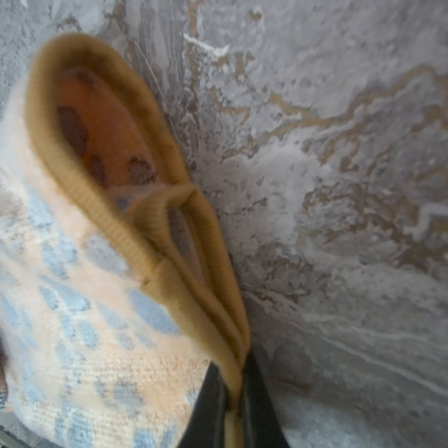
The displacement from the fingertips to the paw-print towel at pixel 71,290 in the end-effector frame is 6.9 centimetres to the left, 1.3 centimetres up and 2.4 centimetres forward.
